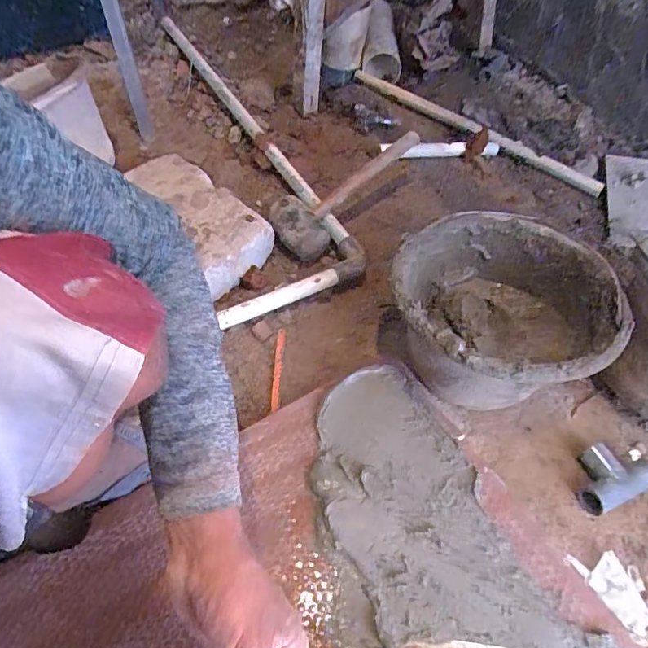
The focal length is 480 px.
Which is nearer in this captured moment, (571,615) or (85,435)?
(85,435)

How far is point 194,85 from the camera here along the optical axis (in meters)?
1.078

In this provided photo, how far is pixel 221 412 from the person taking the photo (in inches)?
13.89

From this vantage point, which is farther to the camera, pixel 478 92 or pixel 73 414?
pixel 478 92

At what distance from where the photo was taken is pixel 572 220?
0.909 meters

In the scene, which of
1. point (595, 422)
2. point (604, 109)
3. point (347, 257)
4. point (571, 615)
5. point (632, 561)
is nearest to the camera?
point (571, 615)

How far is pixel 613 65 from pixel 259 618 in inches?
46.58

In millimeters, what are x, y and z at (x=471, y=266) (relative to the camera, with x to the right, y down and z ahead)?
(203, -79, 668)

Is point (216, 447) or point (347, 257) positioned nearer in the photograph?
point (216, 447)

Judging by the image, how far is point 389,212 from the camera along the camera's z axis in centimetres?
89.2

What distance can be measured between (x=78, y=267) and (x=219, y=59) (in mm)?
1177

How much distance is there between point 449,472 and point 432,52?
1.045 metres

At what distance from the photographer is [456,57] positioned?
1175mm

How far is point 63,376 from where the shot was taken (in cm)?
20.9

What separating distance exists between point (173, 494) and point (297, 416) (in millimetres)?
294

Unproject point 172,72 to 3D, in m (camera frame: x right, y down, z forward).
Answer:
(-0.349, -0.578, 1.092)

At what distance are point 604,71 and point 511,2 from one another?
0.248m

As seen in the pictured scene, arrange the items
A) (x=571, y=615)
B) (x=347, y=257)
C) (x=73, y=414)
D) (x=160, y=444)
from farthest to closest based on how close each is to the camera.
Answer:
(x=347, y=257) > (x=571, y=615) > (x=160, y=444) > (x=73, y=414)

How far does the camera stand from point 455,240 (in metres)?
0.648

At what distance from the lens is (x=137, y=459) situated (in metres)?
0.560

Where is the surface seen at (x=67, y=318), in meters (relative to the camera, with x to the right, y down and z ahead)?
(-0.114, -0.002, 0.208)

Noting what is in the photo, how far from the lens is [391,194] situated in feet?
2.981

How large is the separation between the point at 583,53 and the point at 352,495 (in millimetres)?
1079
